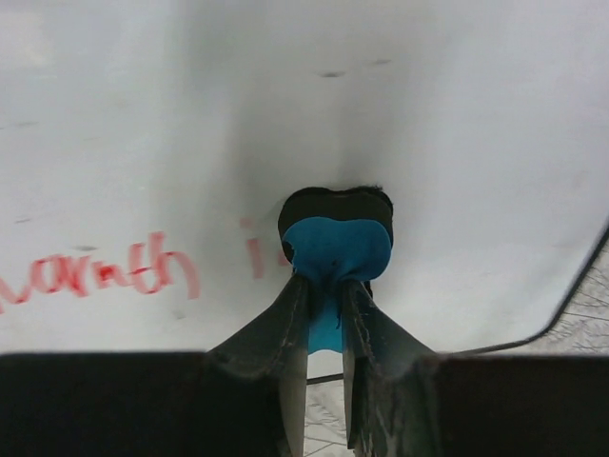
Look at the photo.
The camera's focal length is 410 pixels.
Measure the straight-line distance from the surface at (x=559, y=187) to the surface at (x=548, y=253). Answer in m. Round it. 0.04 m
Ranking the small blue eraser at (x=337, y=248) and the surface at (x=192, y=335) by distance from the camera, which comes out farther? the surface at (x=192, y=335)
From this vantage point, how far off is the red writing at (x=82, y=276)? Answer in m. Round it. 0.15 m
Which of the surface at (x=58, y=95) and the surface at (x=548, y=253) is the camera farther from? the surface at (x=548, y=253)
